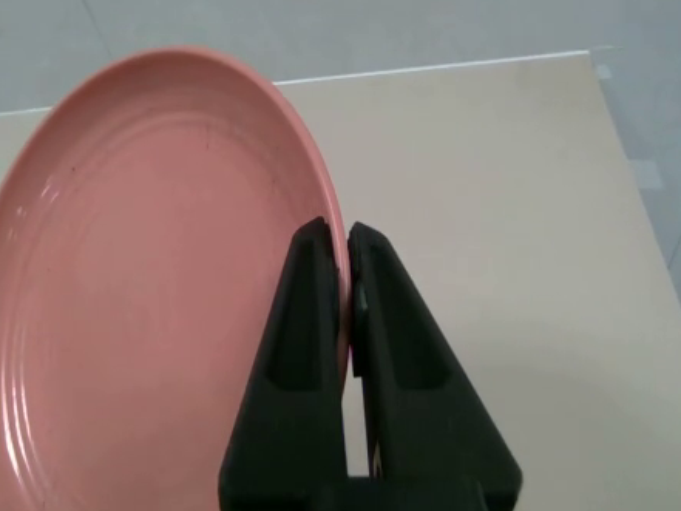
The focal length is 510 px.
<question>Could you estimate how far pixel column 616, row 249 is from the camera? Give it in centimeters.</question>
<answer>approximately 38.1 cm</answer>
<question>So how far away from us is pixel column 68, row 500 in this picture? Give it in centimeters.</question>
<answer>approximately 15.6 cm</answer>
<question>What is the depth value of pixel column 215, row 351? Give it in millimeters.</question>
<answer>approximately 145 mm</answer>
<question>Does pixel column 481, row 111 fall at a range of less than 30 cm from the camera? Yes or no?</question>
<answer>no</answer>
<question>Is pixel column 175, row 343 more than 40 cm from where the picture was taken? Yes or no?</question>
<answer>no</answer>
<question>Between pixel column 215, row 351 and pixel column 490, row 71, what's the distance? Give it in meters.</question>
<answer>approximately 0.556 m</answer>
